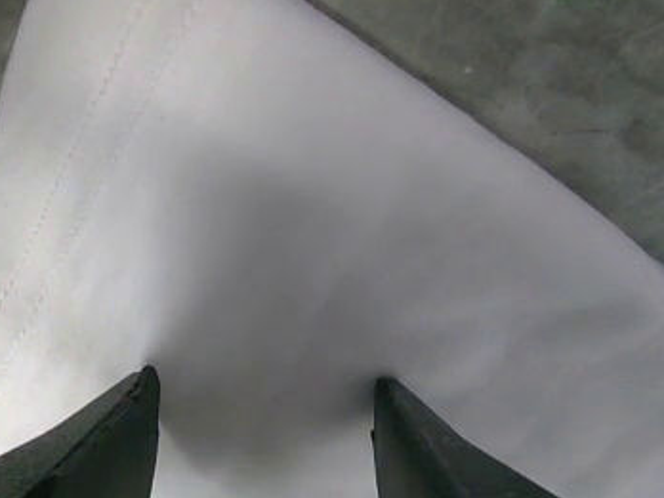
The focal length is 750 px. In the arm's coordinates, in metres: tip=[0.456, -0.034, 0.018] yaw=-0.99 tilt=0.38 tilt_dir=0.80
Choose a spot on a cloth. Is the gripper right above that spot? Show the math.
Cloth: pixel (224, 199)
Spot straight below the gripper: (267, 385)
Offset right in the image ~ -0.007 m
Offset up in the image ~ 0.040 m
Image right, in the arm's axes = (cos(yaw), sin(yaw)) = (cos(-0.99), sin(-0.99)) = (0.549, -0.836)
Image up, in the arm's axes = (-sin(yaw), cos(yaw)) = (0.836, 0.549)
Move = offset right * image right + offset up * image up = -0.007 * (0.549, -0.836) + 0.040 * (0.836, 0.549) = (0.030, 0.028) m
New position = tip + move = (0.456, -0.034) + (0.030, 0.028) = (0.486, -0.006) m
Length of the move = sqrt(0.030**2 + 0.028**2) = 0.041 m
Lined up (within 0.02 m)? 0.041 >= 0.02, so no
